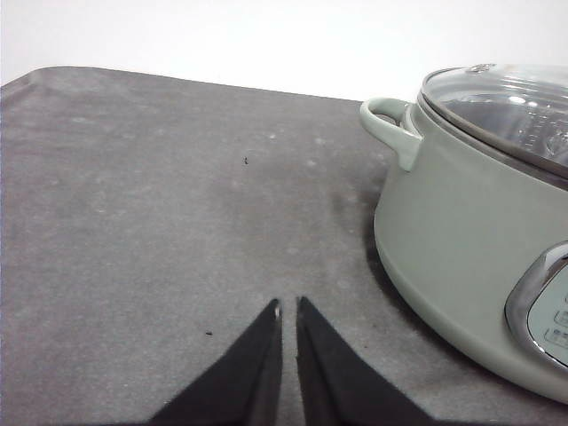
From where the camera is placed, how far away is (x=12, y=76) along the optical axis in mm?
685

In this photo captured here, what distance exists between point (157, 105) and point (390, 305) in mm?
450

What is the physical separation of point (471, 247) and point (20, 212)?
0.342 meters

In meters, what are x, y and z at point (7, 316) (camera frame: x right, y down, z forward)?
(-0.177, 0.064, 0.248)

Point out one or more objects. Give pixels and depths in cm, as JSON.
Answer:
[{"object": "grey mat", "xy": [161, 214], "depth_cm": 36.0}, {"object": "steamer", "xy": [470, 223], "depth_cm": 21.9}]

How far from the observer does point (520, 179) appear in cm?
19.4

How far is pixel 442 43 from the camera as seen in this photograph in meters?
0.696

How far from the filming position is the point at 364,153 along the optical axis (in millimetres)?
537

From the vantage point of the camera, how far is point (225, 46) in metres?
0.680

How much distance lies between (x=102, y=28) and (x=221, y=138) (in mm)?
330

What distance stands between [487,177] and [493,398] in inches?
5.36

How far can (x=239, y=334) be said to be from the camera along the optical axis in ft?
0.856

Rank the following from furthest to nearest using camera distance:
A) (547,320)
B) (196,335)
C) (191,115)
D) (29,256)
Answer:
(191,115)
(29,256)
(196,335)
(547,320)

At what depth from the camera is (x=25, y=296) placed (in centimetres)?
26.2

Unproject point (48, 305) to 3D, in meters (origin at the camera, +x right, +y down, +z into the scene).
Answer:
(-0.158, 0.060, 0.259)

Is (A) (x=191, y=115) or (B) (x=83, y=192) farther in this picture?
(A) (x=191, y=115)

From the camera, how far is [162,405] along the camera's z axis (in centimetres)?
21.5

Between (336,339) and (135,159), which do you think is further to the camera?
(135,159)
